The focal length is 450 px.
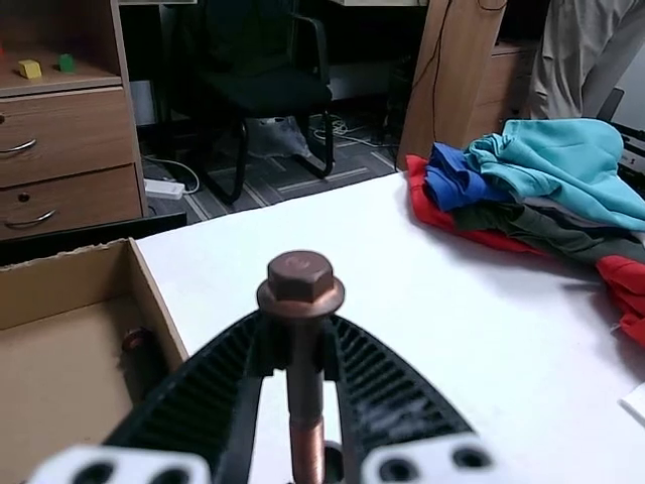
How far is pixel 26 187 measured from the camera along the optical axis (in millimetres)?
1070

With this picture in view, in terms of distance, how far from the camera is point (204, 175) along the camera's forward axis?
6.745 ft

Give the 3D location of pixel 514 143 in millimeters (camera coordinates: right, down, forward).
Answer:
(187, -96, 445)

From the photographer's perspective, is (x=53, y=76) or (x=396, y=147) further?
(x=396, y=147)

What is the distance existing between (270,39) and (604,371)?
2013 millimetres

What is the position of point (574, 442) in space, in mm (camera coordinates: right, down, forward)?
(163, 129, 295)

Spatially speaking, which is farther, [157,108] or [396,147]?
[396,147]

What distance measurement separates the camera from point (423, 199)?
0.498m

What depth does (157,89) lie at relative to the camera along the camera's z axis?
203.5cm

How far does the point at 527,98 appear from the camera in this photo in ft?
7.132

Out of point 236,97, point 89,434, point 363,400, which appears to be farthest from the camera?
point 236,97

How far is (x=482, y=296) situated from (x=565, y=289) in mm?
85

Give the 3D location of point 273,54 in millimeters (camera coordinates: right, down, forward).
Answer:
(-225, -852, 2080)

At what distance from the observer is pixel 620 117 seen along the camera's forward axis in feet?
9.194

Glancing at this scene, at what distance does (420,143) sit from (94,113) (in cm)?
165.5

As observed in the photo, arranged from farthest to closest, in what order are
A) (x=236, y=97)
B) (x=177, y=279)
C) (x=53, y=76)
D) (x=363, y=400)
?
(x=236, y=97), (x=53, y=76), (x=177, y=279), (x=363, y=400)

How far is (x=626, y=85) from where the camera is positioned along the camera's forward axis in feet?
8.909

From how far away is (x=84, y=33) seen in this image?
1160 mm

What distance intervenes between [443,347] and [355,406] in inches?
10.97

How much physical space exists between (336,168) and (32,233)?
1454mm

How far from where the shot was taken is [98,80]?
1026 millimetres

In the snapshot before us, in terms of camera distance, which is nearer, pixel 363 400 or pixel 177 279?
pixel 363 400

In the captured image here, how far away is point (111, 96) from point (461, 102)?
4.953ft
